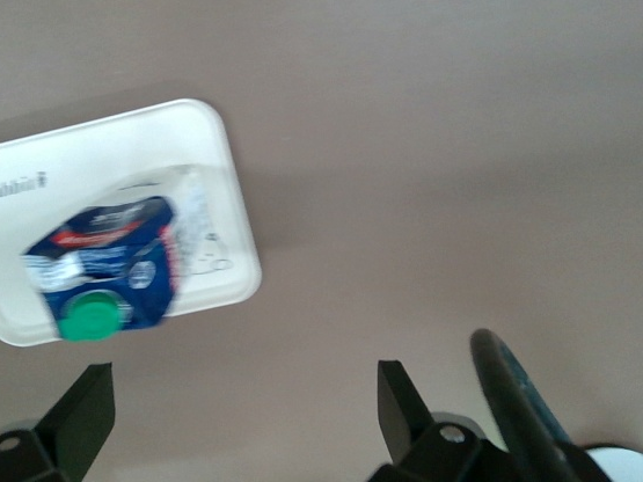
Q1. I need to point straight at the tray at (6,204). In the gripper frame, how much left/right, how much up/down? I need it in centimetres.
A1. left 25.8 cm, up 2.8 cm

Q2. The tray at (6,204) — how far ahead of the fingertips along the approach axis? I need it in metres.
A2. 0.294 m

